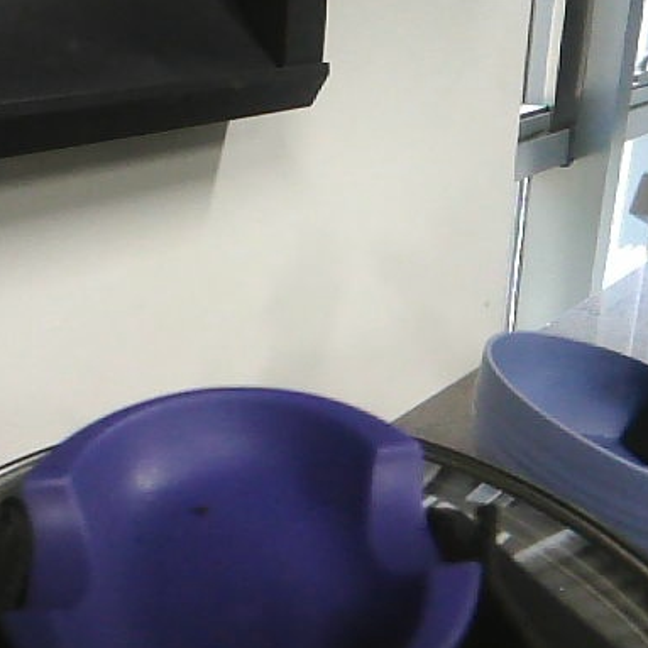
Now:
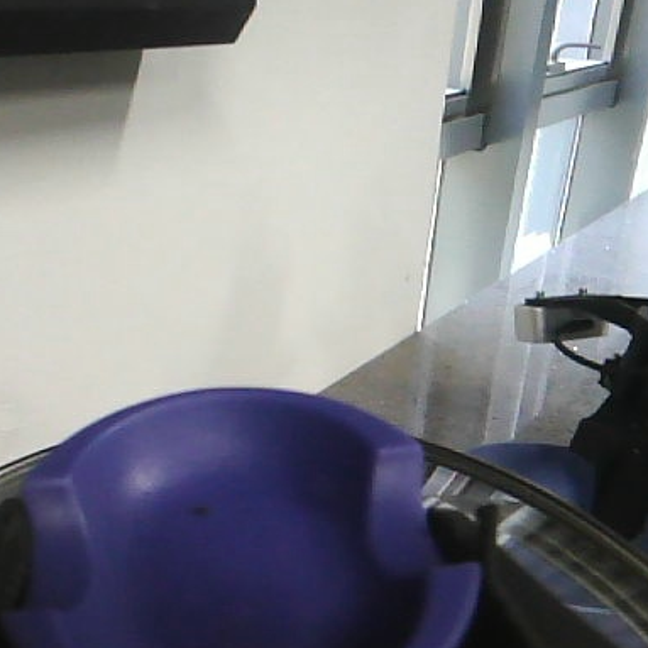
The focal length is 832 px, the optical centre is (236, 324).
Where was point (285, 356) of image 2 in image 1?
[367, 381]
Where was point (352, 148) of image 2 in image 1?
[428, 183]
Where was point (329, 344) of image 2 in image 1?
[410, 368]
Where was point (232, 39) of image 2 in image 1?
[308, 103]
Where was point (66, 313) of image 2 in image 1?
[166, 350]
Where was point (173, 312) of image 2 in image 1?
[261, 345]
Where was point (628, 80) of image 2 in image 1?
out of view
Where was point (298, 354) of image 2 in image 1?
[381, 379]
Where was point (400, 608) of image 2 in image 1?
on the gripper
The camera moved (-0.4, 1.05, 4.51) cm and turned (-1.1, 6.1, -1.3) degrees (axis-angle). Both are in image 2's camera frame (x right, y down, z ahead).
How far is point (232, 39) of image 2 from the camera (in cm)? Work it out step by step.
Match in image 1: (308, 103)
Lens distortion: small
Without the rotation = (308, 103) rotated by (1.1, -6.1, 1.3) degrees = (225, 87)
Shift in y = 87 - 39 = 48 px
Pixels from centre = 87 - 324 = -237 px
Depth = (focal length · move down - pixels from centre · move ahead) / shift = (832 · 1.05 - (-237) · 4.51) / 48 = (873.6 - (-1068.87)) / 48 = 1942.47 / 48 = 40.5 cm
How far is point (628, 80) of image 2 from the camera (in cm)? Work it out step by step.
Match in image 1: out of view, so can't triangulate
Estimated depth ≈ 205.3 cm
